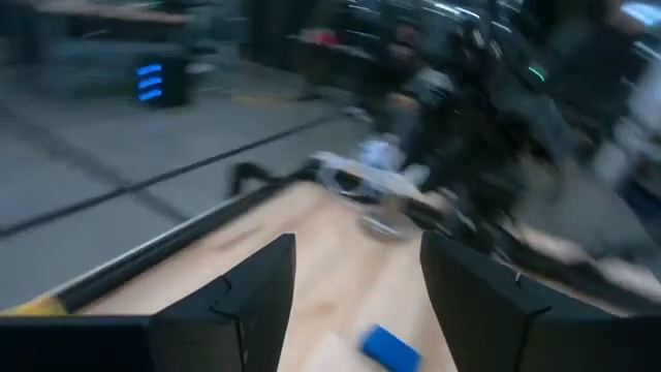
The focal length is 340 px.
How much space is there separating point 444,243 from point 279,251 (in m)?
0.046

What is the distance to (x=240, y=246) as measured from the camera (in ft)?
1.674

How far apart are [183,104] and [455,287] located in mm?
4203

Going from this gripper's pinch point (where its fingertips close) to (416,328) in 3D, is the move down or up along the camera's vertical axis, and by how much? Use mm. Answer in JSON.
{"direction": "down", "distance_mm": 161}

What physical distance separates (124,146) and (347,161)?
268.8cm

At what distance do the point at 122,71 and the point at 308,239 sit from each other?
12.259 ft

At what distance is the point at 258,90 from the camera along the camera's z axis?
5030 mm

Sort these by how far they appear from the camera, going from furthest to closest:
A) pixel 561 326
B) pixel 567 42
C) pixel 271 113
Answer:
pixel 271 113 → pixel 567 42 → pixel 561 326

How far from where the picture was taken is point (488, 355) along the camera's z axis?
0.231 ft

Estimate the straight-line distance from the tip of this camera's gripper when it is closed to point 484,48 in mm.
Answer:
259

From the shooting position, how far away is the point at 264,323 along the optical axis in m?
0.072

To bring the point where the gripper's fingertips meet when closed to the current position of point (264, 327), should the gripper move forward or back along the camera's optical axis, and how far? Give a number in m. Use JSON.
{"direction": "back", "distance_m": 0.038}

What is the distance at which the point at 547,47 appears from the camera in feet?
0.907

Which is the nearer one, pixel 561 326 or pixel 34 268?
pixel 561 326

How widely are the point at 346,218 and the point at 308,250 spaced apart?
0.137m

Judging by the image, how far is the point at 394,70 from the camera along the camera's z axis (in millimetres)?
4341

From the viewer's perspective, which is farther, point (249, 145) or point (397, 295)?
point (249, 145)

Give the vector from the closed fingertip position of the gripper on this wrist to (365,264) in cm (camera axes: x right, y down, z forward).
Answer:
(4.1, 10.0, 42.1)

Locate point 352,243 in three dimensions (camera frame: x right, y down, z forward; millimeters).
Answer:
(34, 93, 574)

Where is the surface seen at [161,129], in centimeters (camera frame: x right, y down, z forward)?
(-165.0, -57.1, 320.4)

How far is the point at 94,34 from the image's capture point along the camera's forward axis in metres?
3.058

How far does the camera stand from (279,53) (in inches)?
195.43

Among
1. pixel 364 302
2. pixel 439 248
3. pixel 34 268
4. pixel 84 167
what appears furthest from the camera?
pixel 84 167

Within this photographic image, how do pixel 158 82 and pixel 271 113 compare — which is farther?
pixel 271 113

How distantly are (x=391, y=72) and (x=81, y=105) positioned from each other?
3.506 metres

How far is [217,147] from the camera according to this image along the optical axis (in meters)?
3.095

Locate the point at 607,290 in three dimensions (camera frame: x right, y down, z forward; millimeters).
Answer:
(471, 175, 566)
